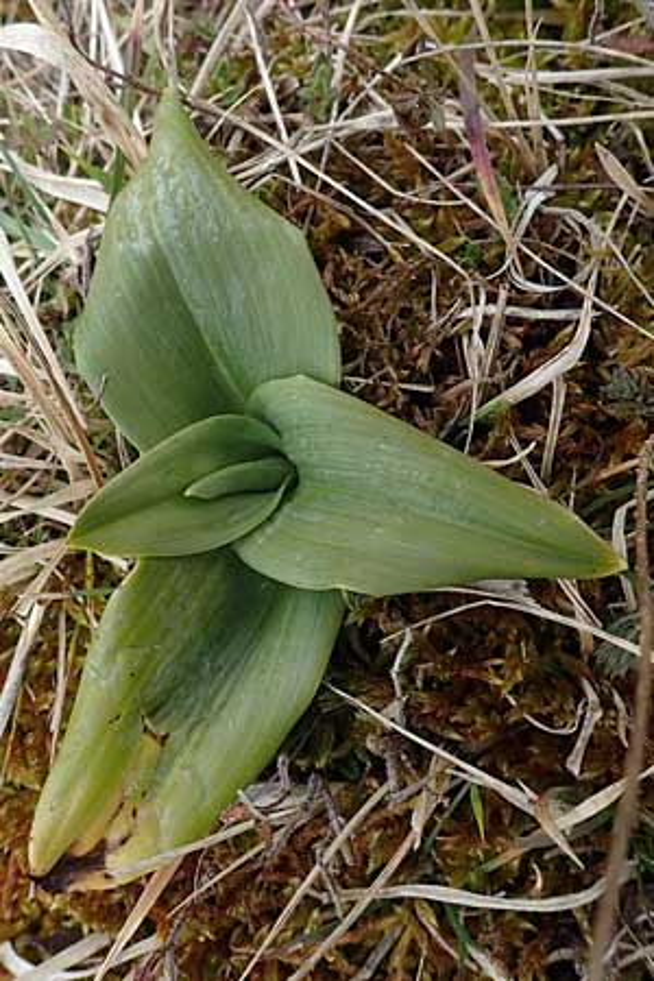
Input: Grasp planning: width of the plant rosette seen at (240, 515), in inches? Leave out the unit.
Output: 3.9
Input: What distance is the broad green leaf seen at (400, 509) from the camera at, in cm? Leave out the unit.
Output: 27.3
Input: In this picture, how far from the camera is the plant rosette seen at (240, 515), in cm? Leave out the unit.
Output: 29.2
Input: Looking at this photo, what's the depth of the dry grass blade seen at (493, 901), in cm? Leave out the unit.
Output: 29.1
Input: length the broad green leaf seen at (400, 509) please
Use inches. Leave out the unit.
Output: 2.4
